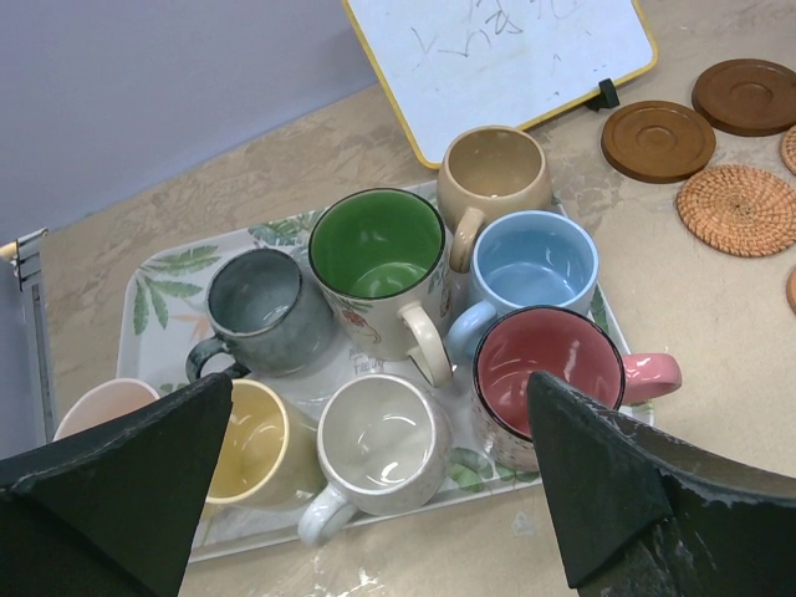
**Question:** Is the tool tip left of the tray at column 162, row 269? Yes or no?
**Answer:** no

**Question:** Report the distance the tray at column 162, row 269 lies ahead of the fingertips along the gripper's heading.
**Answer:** 0.294 meters

